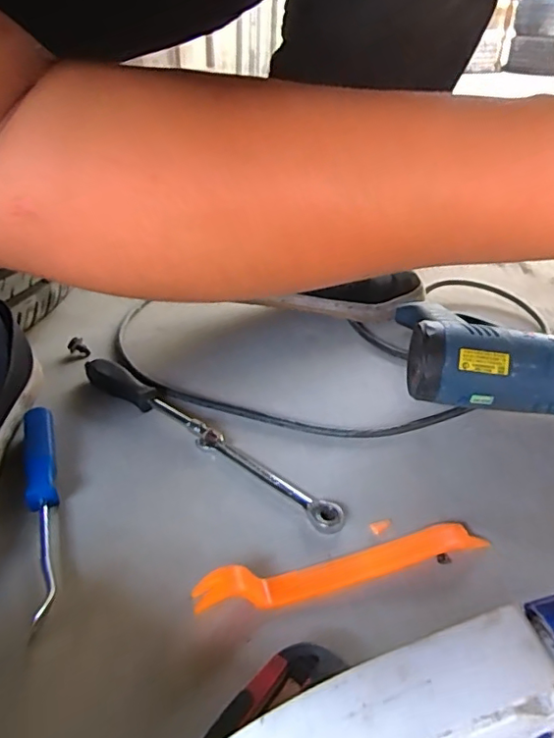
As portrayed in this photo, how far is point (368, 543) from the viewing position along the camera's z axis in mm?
380

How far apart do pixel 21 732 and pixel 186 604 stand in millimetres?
99

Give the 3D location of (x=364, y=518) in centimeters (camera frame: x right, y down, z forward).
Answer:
(6.4, 10.6, 39.6)

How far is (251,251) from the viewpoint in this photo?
0.188 m

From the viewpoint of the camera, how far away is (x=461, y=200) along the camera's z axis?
0.165 meters

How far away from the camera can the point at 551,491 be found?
16.45 inches

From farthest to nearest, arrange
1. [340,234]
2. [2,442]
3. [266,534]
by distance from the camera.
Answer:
[2,442], [266,534], [340,234]

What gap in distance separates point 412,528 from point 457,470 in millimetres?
74

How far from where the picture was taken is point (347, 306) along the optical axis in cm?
61.9

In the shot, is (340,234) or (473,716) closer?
(473,716)

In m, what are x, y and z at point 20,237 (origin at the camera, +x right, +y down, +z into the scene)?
(-0.091, -0.047, 0.196)

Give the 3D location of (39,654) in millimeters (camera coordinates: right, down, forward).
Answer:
(-132, 158, 319)

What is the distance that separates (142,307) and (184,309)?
51mm

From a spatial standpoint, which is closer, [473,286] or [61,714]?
[61,714]

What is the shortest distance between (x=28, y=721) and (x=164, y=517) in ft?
0.442

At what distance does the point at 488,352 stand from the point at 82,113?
36.5 centimetres

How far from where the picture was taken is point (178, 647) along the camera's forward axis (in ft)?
1.055

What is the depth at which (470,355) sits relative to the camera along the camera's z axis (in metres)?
0.446

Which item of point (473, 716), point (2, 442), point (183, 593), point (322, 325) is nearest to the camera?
point (473, 716)

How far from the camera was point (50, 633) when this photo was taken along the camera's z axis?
0.330 meters

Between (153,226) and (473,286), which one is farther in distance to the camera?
(473,286)

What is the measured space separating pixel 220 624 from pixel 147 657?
0.043 meters

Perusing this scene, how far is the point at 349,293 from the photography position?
617mm
